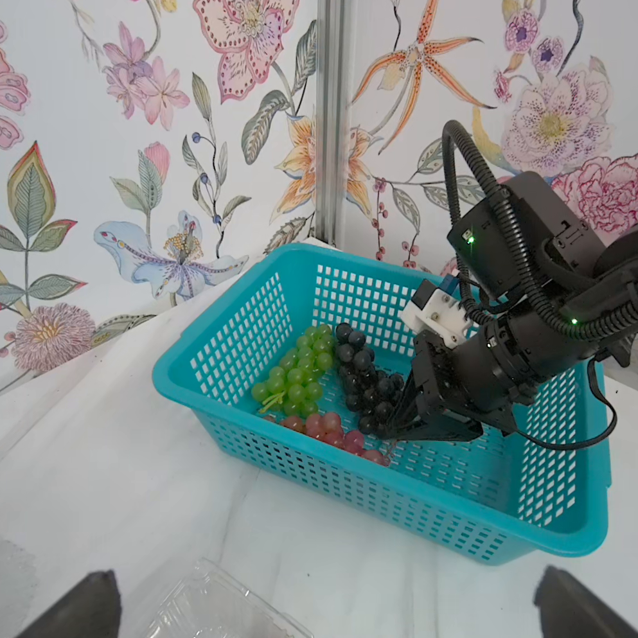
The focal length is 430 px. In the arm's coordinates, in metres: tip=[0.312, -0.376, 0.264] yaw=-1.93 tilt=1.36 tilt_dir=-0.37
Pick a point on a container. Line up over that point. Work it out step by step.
Container: at (214, 623)
Where the gripper would land: below the image
Offset right in the image: about -0.077 m
Offset up in the image: about 0.090 m
Image right, in the arm's axes = (cos(yaw), sin(yaw)) = (cos(-1.93), sin(-1.93)) = (-0.352, -0.936)
Image up, in the arm's axes = (-sin(yaw), cos(yaw)) = (0.936, -0.352)
Move = offset right * image right + offset up * image up = -0.077 * (-0.352, -0.936) + 0.090 * (0.936, -0.352) = (0.111, 0.040) m
Target = tip + move = (0.312, -0.376) + (0.111, 0.040) = (0.423, -0.336) m
Length of the move = sqrt(0.111^2 + 0.040^2) = 0.118 m
Lined up to begin with (within 0.02 m)? 0.118 >= 0.02, so no
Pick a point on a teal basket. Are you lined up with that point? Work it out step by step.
Teal basket: at (531, 486)
Where the gripper would land: below the image
Offset right in the image: about 0.178 m
Offset up in the image: about 0.177 m
Image right, in the arm's axes = (cos(yaw), sin(yaw)) = (cos(-1.93), sin(-1.93)) = (-0.352, -0.936)
Image up, in the arm's axes = (-sin(yaw), cos(yaw)) = (0.936, -0.352)
Move = offset right * image right + offset up * image up = 0.178 * (-0.352, -0.936) + 0.177 * (0.936, -0.352) = (0.103, -0.229) m
Target = tip + move = (0.312, -0.376) + (0.103, -0.229) = (0.415, -0.605) m
Length of the move = sqrt(0.103^2 + (-0.229)^2) = 0.251 m
Lined up (within 0.02 m)? 0.251 >= 0.02, so no
